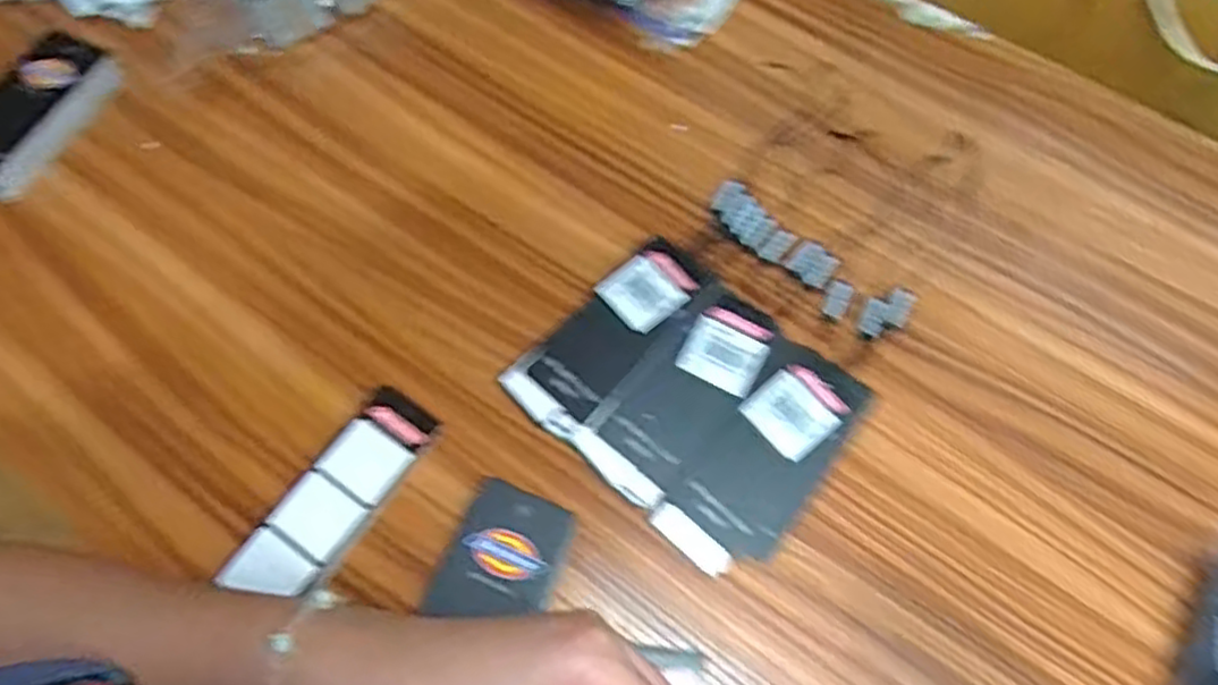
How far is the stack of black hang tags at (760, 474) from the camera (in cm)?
39.5
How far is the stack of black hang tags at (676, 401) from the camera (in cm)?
40.7
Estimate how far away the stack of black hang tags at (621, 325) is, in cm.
42.1
